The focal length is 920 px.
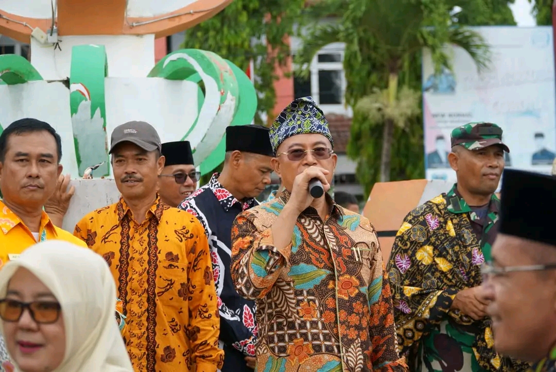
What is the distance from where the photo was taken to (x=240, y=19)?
19.1 meters

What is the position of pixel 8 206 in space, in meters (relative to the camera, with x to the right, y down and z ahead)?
(-1.21, 0.09, 4.16)

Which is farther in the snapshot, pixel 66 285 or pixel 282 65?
pixel 282 65

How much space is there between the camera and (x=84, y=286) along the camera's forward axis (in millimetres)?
2768

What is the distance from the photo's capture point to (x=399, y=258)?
5094 millimetres

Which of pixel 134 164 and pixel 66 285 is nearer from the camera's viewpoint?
pixel 66 285

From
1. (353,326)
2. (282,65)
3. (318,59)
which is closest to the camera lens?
(353,326)

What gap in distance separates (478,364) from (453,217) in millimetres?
805

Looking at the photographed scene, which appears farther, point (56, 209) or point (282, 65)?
point (282, 65)

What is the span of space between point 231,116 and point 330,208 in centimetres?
386

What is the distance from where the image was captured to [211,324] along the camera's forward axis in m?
4.61

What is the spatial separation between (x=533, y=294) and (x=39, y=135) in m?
2.49

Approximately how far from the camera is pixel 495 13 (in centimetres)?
2528

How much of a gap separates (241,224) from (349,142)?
19.6 metres

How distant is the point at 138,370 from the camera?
4.44m

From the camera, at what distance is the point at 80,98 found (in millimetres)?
7008

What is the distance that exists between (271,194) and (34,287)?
14.0 feet

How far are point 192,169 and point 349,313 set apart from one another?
284cm

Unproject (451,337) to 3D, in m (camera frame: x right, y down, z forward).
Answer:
(0.93, 0.81, 4.96)

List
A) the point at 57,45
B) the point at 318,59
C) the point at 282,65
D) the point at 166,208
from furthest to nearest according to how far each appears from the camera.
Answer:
the point at 318,59, the point at 282,65, the point at 57,45, the point at 166,208

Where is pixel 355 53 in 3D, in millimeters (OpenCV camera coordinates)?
(1880, -3196, 22297)

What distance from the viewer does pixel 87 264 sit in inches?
110

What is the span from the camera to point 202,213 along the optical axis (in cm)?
518
